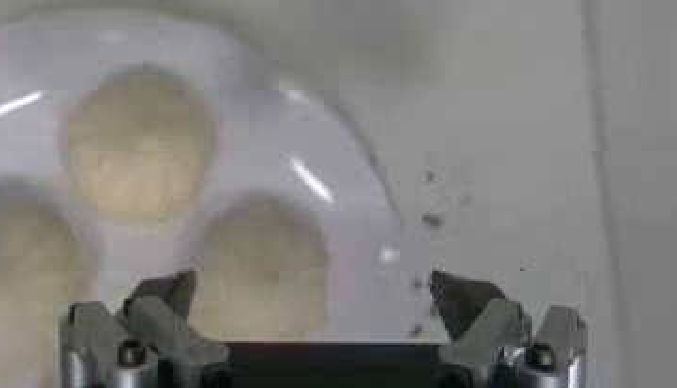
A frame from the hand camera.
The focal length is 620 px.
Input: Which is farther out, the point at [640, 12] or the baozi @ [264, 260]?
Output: point at [640, 12]
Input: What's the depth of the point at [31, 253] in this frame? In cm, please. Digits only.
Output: 30.5
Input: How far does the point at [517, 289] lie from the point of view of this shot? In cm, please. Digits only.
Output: 40.7
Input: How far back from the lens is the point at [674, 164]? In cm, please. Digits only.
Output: 45.1
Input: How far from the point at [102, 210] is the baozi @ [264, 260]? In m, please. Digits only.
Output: 0.093
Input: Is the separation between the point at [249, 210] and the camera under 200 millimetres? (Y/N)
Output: N
